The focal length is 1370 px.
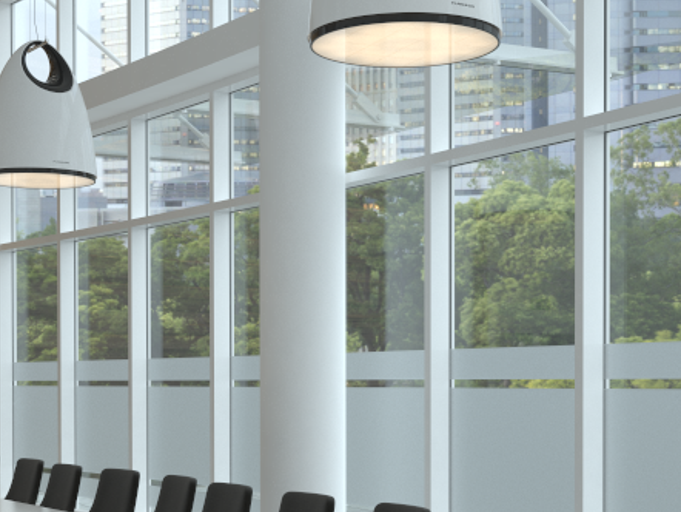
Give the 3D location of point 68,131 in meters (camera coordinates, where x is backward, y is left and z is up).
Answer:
(-10.15, 2.00, 0.90)

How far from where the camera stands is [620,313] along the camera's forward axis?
27.9 ft

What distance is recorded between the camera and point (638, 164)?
8.44m

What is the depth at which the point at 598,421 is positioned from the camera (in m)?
8.53

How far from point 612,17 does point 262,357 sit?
3.56 meters

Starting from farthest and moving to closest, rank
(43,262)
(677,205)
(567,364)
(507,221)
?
(43,262) → (507,221) → (567,364) → (677,205)

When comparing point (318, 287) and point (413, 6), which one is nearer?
point (413, 6)

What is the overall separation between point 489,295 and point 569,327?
0.86 metres

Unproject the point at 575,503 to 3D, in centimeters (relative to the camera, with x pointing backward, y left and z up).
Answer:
(-848, -147, -155)

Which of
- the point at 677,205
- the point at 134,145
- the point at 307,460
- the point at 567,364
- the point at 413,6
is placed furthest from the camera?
the point at 134,145

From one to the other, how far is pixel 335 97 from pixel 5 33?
7418 mm

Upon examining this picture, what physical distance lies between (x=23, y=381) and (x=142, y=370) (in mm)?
2840

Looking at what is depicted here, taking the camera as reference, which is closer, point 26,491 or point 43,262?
point 26,491

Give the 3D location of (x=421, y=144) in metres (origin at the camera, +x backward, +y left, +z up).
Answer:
(-10.35, -0.60, 0.82)

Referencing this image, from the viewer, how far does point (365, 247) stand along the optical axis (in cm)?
1087

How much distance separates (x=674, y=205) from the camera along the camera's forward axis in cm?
816

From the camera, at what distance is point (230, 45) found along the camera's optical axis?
1169 centimetres

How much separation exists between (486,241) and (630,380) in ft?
5.60

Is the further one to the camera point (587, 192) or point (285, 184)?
point (285, 184)

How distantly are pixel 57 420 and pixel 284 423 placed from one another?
19.3ft

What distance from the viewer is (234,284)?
12515 mm

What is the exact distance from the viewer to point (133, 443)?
13.6 metres

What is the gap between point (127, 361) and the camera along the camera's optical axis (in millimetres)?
14105
